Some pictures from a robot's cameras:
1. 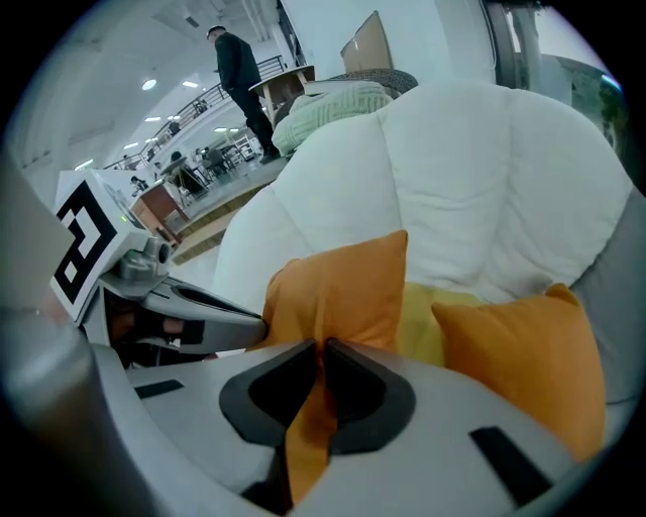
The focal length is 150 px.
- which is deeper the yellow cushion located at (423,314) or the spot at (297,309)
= yellow cushion located at (423,314)
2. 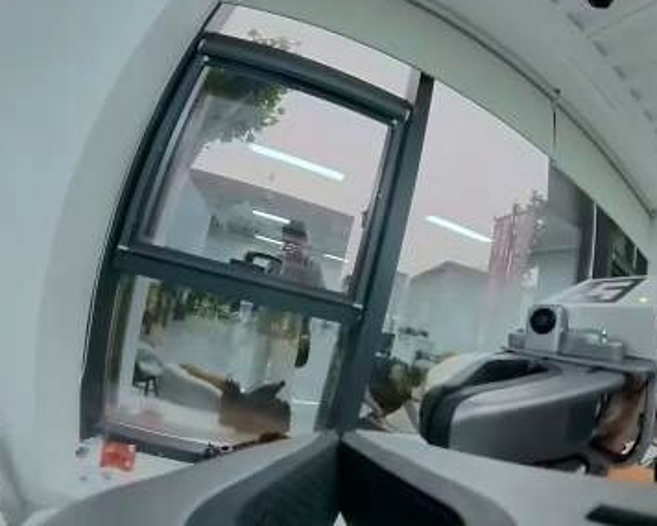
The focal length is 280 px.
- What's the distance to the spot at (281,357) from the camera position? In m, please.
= 0.998
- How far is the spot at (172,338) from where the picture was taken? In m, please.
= 0.927
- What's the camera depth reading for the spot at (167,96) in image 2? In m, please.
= 0.834
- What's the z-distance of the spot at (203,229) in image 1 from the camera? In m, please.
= 1.171
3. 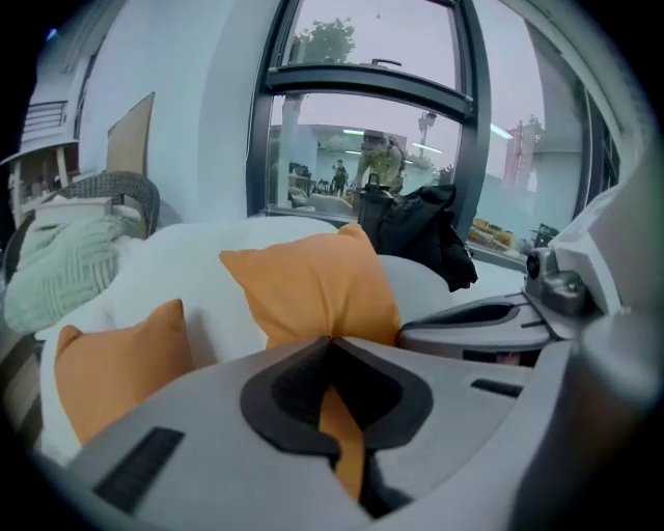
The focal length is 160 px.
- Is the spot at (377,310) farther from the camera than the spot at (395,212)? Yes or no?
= No.
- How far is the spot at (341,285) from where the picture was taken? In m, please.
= 0.124
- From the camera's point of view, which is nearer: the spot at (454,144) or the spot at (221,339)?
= spot at (221,339)
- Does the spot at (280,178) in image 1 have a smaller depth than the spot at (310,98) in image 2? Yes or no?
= Yes.
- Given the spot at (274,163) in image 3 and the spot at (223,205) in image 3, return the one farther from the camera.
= spot at (274,163) in image 3
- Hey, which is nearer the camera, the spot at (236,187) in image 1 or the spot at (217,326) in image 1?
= spot at (217,326) in image 1
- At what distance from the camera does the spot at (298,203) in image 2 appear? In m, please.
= 0.995
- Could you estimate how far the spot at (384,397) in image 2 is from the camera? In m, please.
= 1.072
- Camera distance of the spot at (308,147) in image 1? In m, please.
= 0.263
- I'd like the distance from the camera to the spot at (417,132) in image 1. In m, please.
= 0.175
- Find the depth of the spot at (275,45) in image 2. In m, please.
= 0.979
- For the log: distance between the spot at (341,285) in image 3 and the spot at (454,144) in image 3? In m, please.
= 0.848
